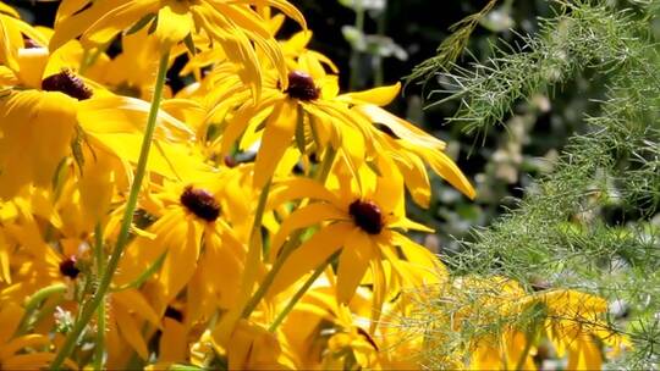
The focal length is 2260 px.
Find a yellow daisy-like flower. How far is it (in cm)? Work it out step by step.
Position in the image: (187, 249)
Edges: (182, 184), (191, 322)
Span in the image = √((191 − 182)² + (322 − 184)²) = 138 px
Actual span ≈ 5.6 cm
Depth = focal length × actual span / span in the image = 2260 × 5.6 / 138 = 91.7 cm
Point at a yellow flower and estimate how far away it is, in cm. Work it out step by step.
Position in the image: (345, 226)
Edges: (271, 254), (402, 203)
Span in the image = √((402 − 271)² + (254 − 203)²) = 141 px
Actual span ≈ 5.6 cm
Depth = focal length × actual span / span in the image = 2260 × 5.6 / 141 = 89.8 cm
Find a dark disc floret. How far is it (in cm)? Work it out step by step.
Position in the image: (66, 84)
Edges: (44, 78), (91, 92)
Span in the image = √((91 − 44)² + (92 − 78)²) = 49 px
Actual span ≈ 1.9 cm
Depth = focal length × actual span / span in the image = 2260 × 1.9 / 49 = 87.6 cm
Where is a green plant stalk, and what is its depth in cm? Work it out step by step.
Position in the image: (289, 243)
Edges: (246, 317), (335, 149)
Span in the image = √((335 − 246)² + (317 − 149)²) = 190 px
Actual span ≈ 7.4 cm
Depth = focal length × actual span / span in the image = 2260 × 7.4 / 190 = 88.0 cm
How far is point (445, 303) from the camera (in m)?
0.834
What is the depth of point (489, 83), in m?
0.829
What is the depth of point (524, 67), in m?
0.827
